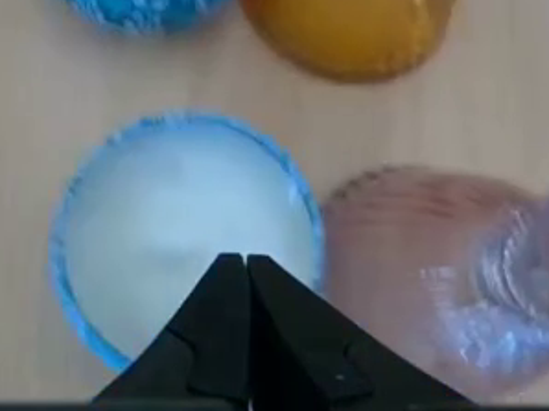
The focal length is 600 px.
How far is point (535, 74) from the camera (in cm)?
35.7
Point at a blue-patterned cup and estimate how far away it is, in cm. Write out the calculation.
Position in the image: (151, 153)
Opposite edges: (49, 278), (301, 176)
Apparent size = √((301 − 49)² + (278 − 176)²) = 272 px
True size ≈ 5.7 cm
Distance from the camera = focal length × true size ÷ apparent size = 600 × 5.7 ÷ 272 = 12.6 cm
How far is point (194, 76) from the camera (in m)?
0.175
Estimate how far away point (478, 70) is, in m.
0.187
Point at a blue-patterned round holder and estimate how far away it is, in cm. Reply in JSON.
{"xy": [140, 4], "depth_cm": 14.8}
